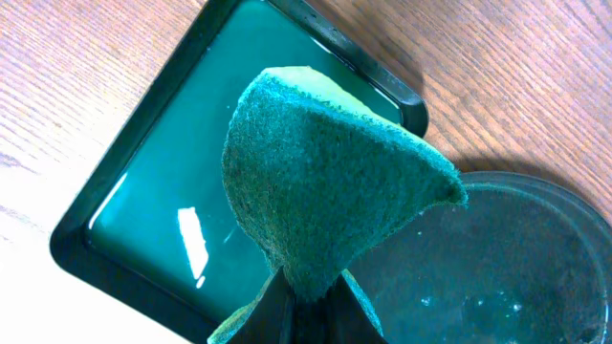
Prompt: Tell me the distance from the viewpoint to point column 35, row 165. Tell me briefly.
Response: Looks like 10.3 inches.

Prompt: point column 86, row 307 or point column 343, row 253 nearer to camera
Answer in a sentence.
Response: That would be point column 343, row 253.

Prompt: Which object lies further away from the lens, point column 496, row 25 or point column 273, row 117? Answer in a sentence.
Response: My answer is point column 496, row 25.

Prompt: How far is point column 74, row 29 from where the picture was taken? Answer in a sentence.
Response: Point column 74, row 29 sits about 9.7 inches away.

Prompt: Is point column 318, row 231 less than 1 inch away from where the picture was taken?
Response: no

Prompt: need distance point column 496, row 25 to point column 35, row 165
Answer in a sentence.
Response: I'd say 16.6 inches.

